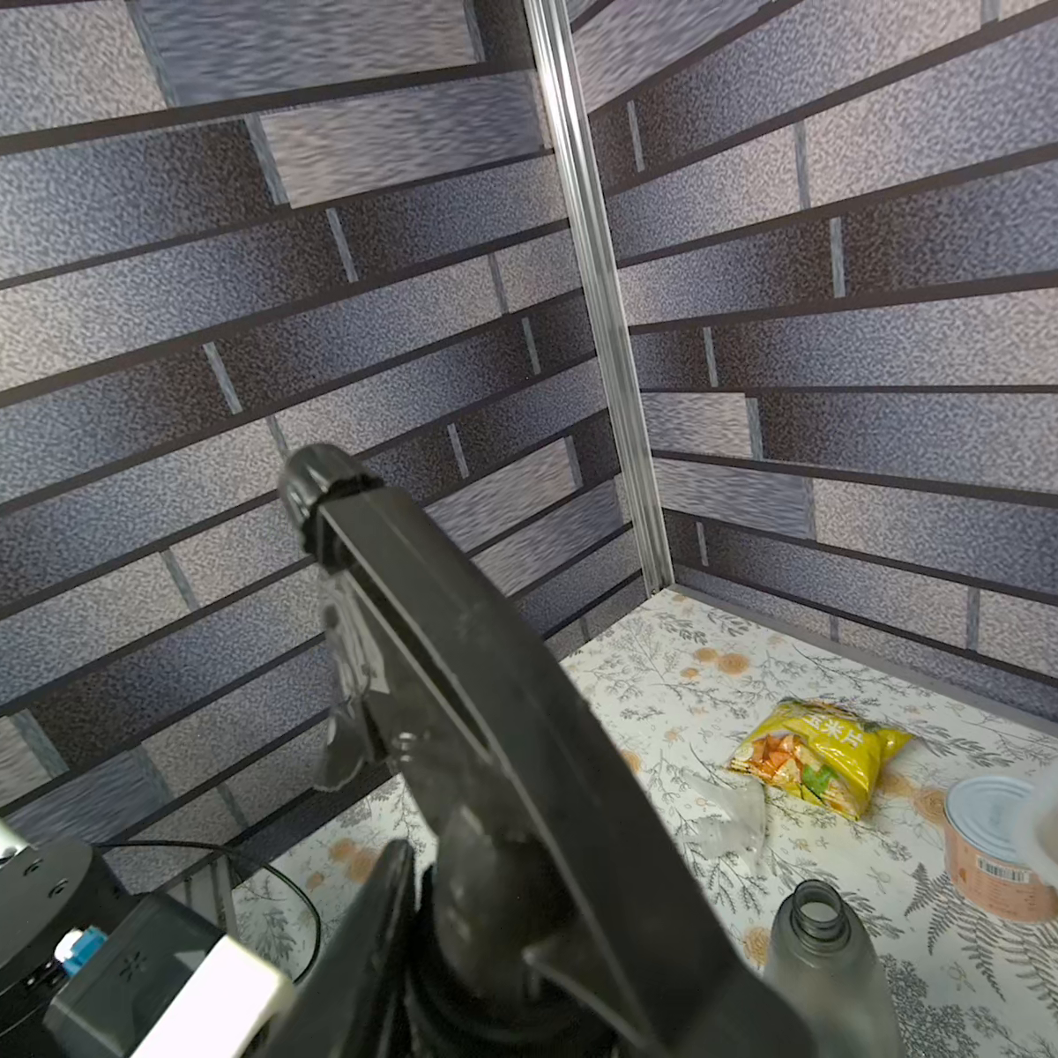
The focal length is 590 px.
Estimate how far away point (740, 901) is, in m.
0.51
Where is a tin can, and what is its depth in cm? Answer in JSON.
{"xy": [993, 879], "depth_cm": 42.9}
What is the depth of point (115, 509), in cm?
59.7
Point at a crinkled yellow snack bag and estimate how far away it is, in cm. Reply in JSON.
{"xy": [816, 751], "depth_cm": 56.1}
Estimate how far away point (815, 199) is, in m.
0.58
